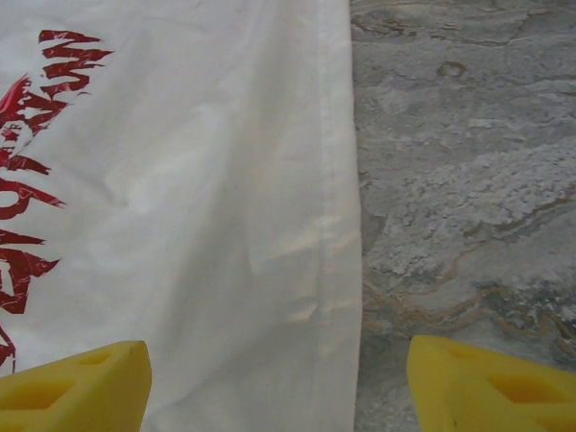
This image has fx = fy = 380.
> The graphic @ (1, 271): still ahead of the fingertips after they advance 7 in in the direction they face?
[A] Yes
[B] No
B
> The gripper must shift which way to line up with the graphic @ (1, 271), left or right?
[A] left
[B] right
A
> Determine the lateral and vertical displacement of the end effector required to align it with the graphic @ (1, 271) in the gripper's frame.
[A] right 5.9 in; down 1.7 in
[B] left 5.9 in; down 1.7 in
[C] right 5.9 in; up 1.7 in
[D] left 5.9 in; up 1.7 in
B
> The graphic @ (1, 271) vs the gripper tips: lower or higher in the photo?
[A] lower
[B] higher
B
